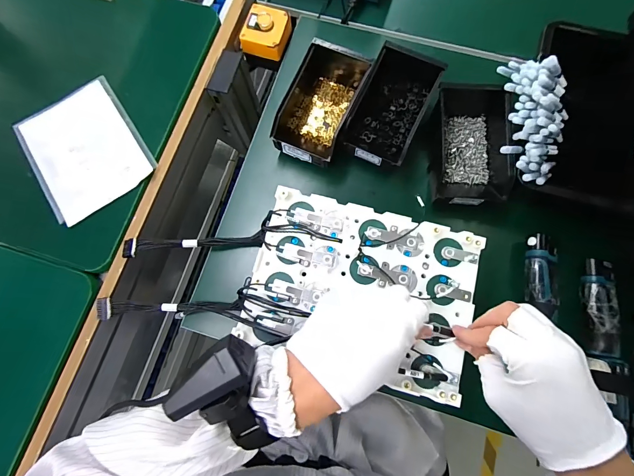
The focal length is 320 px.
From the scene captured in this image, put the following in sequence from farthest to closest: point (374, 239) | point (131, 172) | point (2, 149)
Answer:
point (2, 149) > point (131, 172) > point (374, 239)

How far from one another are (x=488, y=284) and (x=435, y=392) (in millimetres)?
232

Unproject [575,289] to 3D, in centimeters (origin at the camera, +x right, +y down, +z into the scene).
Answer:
(36.2, 7.2, 45.4)

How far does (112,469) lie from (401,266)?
0.31 metres

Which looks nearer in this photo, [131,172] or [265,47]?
[131,172]

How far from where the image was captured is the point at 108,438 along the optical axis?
255 millimetres

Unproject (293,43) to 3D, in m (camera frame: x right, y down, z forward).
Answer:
(-0.043, -0.351, 0.586)

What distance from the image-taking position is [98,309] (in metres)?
0.45

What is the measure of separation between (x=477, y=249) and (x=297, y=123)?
0.35m

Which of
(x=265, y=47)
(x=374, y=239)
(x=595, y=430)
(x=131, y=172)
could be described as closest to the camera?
(x=595, y=430)

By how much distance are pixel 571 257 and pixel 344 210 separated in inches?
13.93

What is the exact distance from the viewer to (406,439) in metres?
0.48

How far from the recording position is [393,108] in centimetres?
53.8

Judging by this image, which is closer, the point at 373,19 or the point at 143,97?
the point at 143,97

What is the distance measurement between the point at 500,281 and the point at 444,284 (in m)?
0.19

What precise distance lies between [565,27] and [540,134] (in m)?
0.21

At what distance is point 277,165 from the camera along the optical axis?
54.4 cm

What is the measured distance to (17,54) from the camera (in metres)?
0.68

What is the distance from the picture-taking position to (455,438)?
3.286 ft

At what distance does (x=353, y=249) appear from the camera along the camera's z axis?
36.2cm

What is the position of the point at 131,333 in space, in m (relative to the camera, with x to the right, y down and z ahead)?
(-0.303, 0.156, 0.530)

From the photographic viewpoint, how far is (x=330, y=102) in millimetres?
556

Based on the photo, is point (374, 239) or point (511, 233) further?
point (511, 233)
